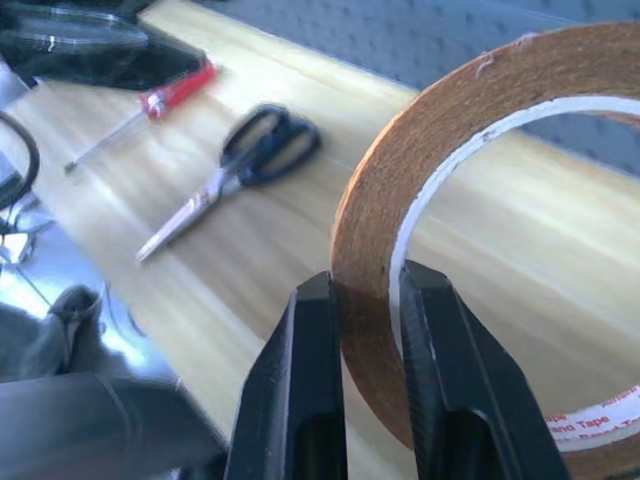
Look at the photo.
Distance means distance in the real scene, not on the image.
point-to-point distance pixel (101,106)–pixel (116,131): 6.3 cm
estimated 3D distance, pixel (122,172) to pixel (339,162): 21.2 cm
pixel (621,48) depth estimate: 9.1 cm
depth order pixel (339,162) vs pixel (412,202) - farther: pixel (339,162)
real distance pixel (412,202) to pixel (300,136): 30.2 cm
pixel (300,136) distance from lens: 38.6 cm
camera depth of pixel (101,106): 50.7 cm
